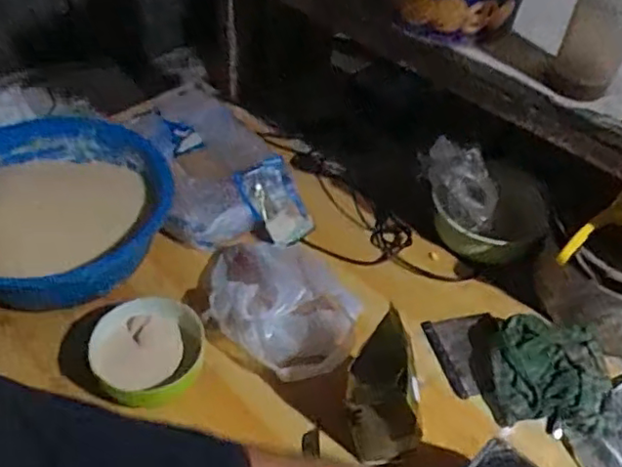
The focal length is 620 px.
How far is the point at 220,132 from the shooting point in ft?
3.394

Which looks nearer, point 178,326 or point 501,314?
point 178,326

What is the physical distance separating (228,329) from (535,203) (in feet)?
1.880

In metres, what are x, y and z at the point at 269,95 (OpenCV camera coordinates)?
(-0.081, -0.271, 1.223)

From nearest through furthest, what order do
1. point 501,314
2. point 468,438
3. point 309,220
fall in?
point 468,438, point 501,314, point 309,220

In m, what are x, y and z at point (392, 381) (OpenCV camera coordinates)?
(0.081, 0.148, 0.626)

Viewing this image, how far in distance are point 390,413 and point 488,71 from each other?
42.3cm

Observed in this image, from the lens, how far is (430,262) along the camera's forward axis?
3.111 ft

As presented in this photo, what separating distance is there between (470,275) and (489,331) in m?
0.129

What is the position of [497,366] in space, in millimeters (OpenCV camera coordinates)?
(229, 164, 773)

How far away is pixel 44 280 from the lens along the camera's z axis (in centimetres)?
73.9

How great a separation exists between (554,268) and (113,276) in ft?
2.032

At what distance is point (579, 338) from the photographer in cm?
80.6

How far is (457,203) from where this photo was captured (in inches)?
34.97

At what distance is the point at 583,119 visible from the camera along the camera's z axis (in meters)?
0.712

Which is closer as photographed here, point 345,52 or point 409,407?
point 409,407

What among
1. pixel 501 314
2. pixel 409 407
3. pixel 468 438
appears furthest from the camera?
pixel 501 314

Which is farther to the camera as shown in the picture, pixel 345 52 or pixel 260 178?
pixel 345 52

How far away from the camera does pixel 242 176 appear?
0.924m

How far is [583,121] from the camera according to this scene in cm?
71.5

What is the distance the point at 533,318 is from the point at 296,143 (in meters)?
0.531

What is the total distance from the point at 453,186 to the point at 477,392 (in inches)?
10.93

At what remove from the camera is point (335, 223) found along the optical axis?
39.41 inches
